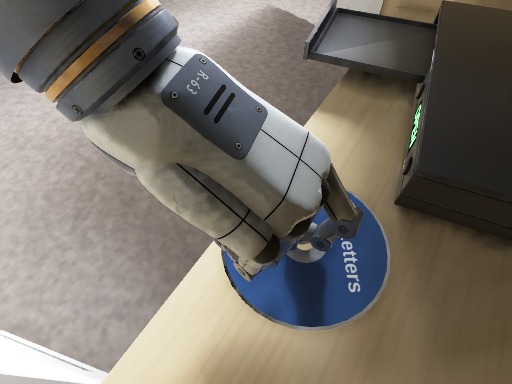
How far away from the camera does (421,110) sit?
1.003 feet

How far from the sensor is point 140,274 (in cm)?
71.3

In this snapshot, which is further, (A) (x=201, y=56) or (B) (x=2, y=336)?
(B) (x=2, y=336)

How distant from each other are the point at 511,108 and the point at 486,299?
185mm

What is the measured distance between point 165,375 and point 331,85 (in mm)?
1120

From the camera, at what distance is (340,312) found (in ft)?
0.613

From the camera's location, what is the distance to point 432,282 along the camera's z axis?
0.799 ft

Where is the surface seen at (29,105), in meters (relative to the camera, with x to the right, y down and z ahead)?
(-0.819, -0.313, 1.082)

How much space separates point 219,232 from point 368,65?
34.1cm

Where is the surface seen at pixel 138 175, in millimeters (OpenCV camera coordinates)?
(-47, -7, 121)

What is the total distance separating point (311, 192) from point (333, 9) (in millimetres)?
429

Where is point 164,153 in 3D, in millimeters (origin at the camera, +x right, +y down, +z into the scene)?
(-35, -15, 115)

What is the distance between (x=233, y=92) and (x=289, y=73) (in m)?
1.140

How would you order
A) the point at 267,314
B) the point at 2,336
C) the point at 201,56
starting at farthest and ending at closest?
the point at 2,336
the point at 267,314
the point at 201,56

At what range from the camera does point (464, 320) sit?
22.7 centimetres

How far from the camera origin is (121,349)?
0.621 meters

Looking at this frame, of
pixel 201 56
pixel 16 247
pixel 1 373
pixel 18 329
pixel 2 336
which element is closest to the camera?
pixel 201 56

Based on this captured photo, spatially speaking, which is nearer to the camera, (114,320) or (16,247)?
(114,320)

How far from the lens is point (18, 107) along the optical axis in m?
1.076

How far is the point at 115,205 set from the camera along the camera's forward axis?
82.8 centimetres

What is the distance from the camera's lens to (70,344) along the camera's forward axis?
0.627 m

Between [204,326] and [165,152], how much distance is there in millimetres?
161
